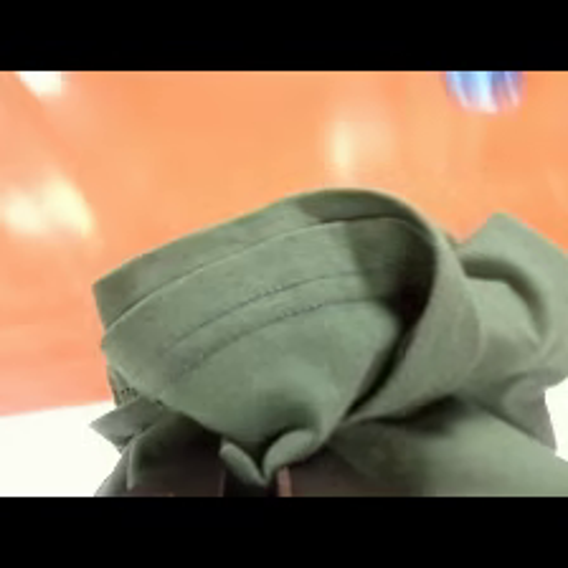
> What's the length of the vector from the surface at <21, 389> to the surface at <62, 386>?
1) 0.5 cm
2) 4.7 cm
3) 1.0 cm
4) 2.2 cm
2
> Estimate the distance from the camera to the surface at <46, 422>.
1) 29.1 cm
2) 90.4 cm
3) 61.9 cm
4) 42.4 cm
3
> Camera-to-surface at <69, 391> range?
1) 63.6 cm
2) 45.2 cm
1
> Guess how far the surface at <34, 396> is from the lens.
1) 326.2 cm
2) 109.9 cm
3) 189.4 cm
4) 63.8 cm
4
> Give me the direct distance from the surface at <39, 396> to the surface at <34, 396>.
0.6 cm.
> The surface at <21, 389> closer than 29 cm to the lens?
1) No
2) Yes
1
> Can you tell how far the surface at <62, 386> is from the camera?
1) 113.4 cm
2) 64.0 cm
2
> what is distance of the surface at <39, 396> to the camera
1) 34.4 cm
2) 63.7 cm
2
